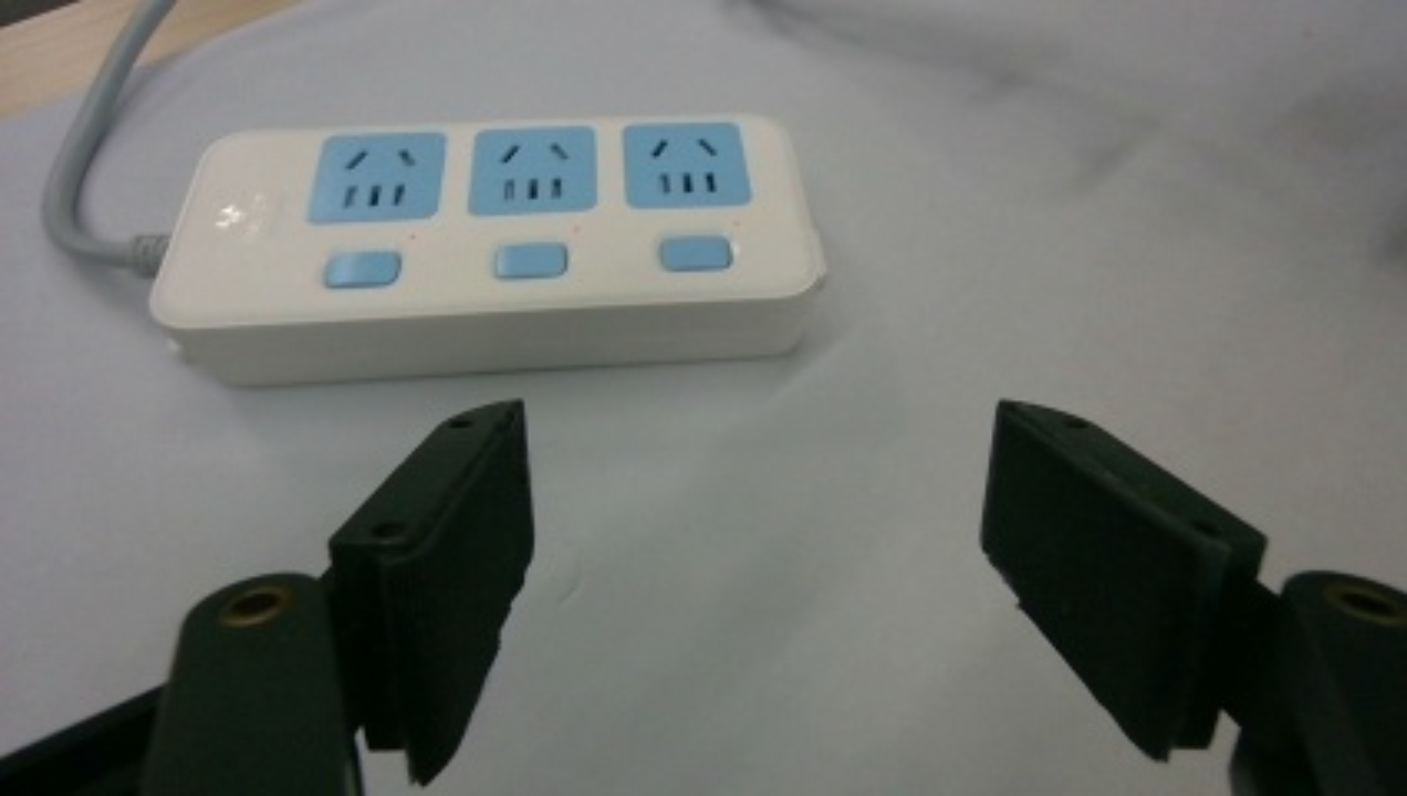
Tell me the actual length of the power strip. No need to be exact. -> Roughly 0.17 m
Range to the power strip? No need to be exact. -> Roughly 0.19 m
